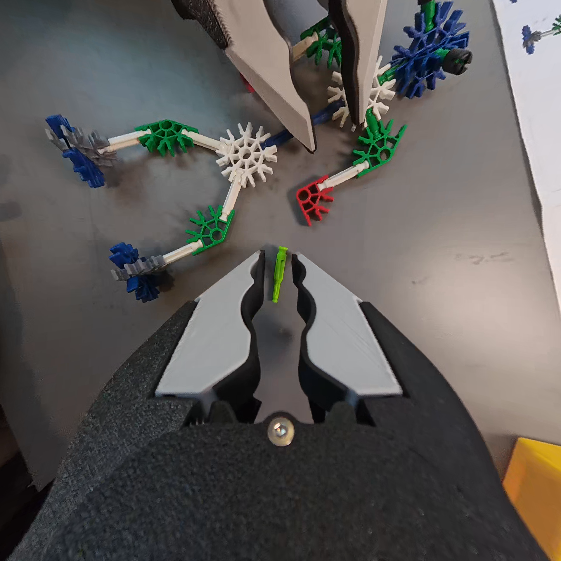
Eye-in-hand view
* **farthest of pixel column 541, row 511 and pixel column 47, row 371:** pixel column 47, row 371
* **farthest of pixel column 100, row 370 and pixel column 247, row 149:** pixel column 100, row 370
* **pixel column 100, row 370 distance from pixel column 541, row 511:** 28 centimetres
